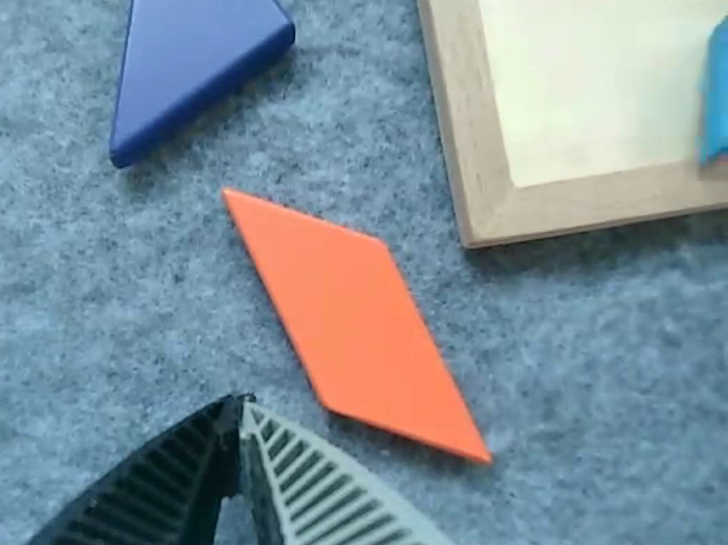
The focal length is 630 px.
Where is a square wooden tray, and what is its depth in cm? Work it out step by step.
Location: (567, 80)
Endpoints: (439, 113), (700, 113)
Apparent span = 700 − 439 = 261 px
True span ≈ 5.3 cm
Distance = focal length × true span / apparent span = 630 × 5.3 / 261 = 12.8 cm
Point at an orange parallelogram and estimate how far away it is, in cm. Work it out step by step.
Location: (357, 330)
Endpoints: (299, 354), (411, 299)
Apparent span = √((411 − 299)² + (354 − 299)²) = 125 px
True span ≈ 2.4 cm
Distance = focal length × true span / apparent span = 630 × 2.4 / 125 = 12.1 cm
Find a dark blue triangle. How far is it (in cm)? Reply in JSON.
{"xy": [201, 35], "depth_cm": 12.7}
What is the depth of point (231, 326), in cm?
13.3
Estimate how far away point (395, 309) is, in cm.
12.2
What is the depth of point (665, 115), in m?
0.129
